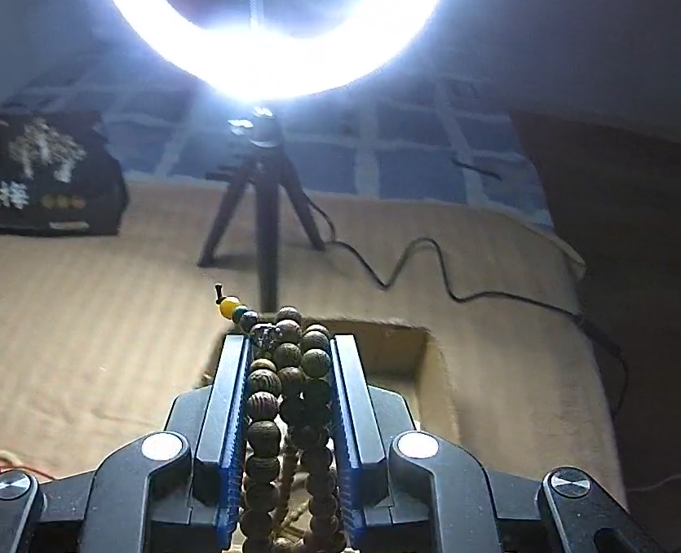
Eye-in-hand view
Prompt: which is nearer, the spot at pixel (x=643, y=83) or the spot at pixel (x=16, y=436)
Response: The spot at pixel (x=16, y=436) is closest.

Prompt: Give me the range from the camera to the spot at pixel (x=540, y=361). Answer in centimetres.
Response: About 45.6 cm.

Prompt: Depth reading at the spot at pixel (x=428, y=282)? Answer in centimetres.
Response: Around 51.9 cm.

